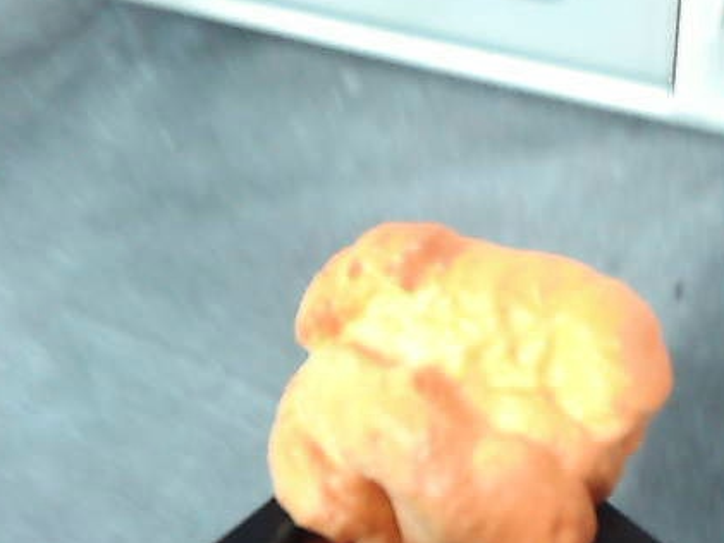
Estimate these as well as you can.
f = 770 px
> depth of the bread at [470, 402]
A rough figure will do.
About 9 cm.
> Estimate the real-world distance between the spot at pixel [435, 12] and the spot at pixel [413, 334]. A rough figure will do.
About 21 cm.
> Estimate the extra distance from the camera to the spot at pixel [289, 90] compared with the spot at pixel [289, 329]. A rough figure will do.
About 5 cm.
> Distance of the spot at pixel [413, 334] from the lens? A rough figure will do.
About 10 cm.
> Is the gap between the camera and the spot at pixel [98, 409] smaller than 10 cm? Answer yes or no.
No.
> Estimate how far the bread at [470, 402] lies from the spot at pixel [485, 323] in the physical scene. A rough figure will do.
About 1 cm.
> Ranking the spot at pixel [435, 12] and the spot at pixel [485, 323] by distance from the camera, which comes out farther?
The spot at pixel [435, 12].
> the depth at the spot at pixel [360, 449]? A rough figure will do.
About 9 cm.
